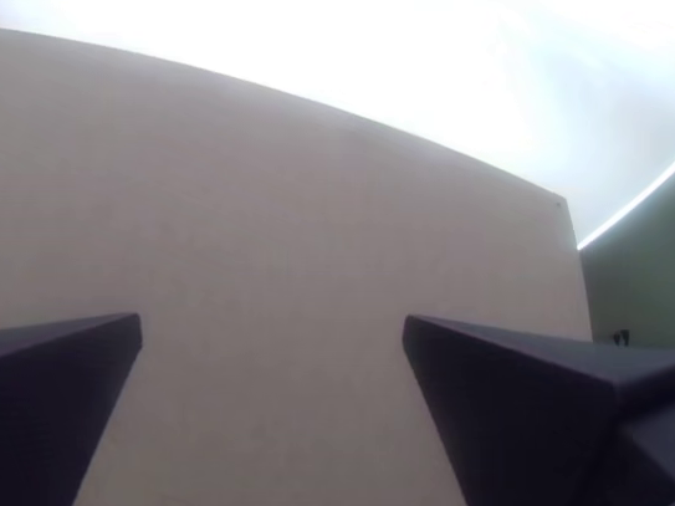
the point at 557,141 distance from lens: 0.633 meters
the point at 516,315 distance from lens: 0.400 meters
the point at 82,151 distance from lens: 0.322 meters
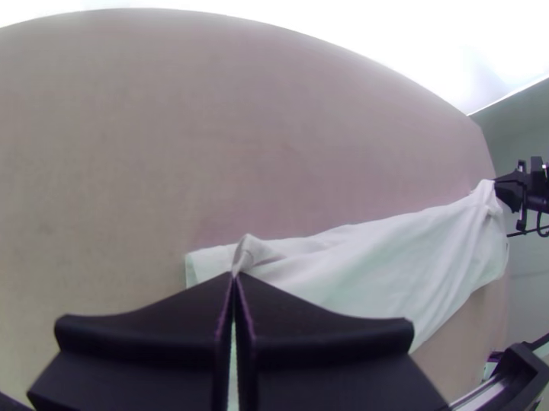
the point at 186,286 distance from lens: 0.142 meters
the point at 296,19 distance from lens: 0.264 meters
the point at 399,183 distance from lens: 0.267 meters
